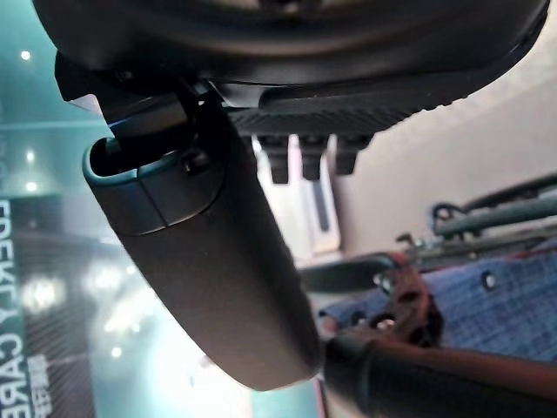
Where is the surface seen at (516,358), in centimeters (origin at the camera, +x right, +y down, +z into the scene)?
(6.4, 3.8, 7.0)

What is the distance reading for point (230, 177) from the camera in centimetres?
6.3

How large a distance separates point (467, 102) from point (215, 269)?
34.06 inches

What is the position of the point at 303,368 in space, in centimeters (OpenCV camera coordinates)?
(0.9, 5.6, 9.7)

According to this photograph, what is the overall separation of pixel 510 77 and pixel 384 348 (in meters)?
0.786

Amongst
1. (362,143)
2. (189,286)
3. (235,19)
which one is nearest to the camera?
(235,19)

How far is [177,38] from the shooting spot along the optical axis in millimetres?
47

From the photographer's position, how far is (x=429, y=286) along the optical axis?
0.231 m

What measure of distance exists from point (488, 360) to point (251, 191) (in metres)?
0.077

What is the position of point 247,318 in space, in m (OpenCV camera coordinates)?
(-0.010, 0.031, 0.082)

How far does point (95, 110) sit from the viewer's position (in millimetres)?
60

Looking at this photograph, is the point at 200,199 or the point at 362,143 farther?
the point at 362,143

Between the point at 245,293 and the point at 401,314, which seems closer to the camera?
the point at 245,293

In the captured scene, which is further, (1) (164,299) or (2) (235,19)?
(1) (164,299)

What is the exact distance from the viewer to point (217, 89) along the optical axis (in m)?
0.061

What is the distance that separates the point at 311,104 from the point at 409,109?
2.6 centimetres

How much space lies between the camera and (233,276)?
2.91 inches

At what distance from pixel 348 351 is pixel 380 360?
20 millimetres

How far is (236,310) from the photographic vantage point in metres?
0.080

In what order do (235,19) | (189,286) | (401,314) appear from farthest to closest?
(401,314)
(189,286)
(235,19)

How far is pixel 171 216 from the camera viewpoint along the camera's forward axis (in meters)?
0.063

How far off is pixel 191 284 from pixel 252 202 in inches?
1.14

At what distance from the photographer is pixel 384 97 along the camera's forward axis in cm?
6.2
